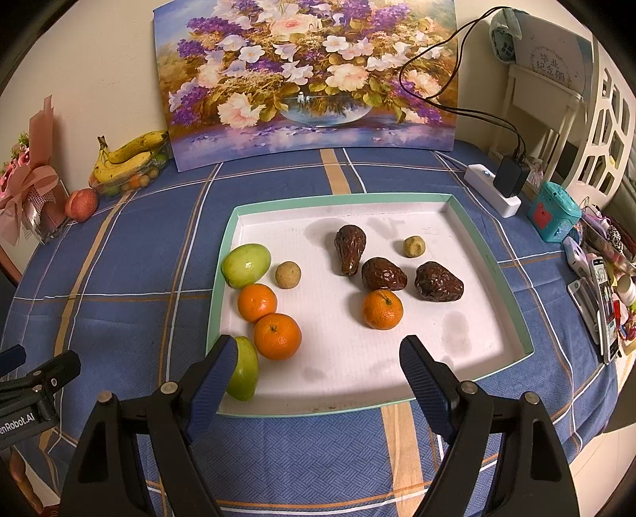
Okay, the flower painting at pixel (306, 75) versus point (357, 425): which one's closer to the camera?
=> Point (357, 425), I think.
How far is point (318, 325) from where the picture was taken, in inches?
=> Roughly 8.6 in from the viewpoint.
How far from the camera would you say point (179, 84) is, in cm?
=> Somewhere near 29.3 cm.
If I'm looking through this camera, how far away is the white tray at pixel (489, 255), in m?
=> I'd estimate 0.226 m.
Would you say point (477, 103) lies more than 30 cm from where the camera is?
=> Yes.
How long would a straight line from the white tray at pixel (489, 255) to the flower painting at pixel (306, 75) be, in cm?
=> About 40.3 cm.
